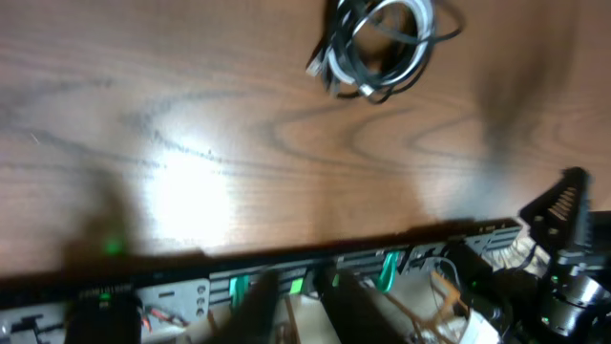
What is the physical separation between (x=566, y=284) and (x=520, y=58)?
278 millimetres

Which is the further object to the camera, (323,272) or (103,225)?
(323,272)

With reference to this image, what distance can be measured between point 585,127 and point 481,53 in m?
0.351

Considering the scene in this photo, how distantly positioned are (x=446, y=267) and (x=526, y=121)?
10.30 inches

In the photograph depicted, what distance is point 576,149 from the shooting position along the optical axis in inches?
22.87

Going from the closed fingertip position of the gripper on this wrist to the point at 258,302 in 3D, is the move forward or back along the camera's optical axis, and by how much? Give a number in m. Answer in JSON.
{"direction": "back", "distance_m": 0.026}

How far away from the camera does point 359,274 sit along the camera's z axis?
46.0cm

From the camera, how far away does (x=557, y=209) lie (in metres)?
0.306

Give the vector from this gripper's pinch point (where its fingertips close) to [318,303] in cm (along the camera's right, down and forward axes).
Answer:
(1.6, 15.6, 35.3)

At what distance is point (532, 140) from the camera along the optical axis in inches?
19.95

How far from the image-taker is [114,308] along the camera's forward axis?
11.84 inches

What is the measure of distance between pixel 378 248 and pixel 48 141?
1.308 feet

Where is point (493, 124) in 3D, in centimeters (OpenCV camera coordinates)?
(26.8, -6.9, 44.5)

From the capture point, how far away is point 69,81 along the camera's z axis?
0.225 meters

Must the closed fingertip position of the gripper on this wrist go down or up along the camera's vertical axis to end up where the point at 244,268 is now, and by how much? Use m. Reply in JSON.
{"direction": "down", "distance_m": 0.079}

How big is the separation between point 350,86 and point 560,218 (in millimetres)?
244

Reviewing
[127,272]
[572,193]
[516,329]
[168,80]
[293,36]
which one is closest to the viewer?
[168,80]

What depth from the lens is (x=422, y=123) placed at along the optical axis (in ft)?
1.271

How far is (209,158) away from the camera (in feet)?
0.981

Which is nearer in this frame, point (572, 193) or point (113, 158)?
point (113, 158)

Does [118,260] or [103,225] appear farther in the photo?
[118,260]

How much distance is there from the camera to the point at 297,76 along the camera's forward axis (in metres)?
0.293

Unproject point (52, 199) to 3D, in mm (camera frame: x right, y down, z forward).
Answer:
(-218, 23, 261)

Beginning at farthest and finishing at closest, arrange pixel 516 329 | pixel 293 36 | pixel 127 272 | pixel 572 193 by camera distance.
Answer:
pixel 516 329 → pixel 127 272 → pixel 572 193 → pixel 293 36

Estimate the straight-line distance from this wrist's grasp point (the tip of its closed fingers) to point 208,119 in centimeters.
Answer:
22.1

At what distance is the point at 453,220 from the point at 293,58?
16.13 inches

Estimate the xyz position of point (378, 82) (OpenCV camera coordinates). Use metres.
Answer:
(0.066, -0.084, 0.291)
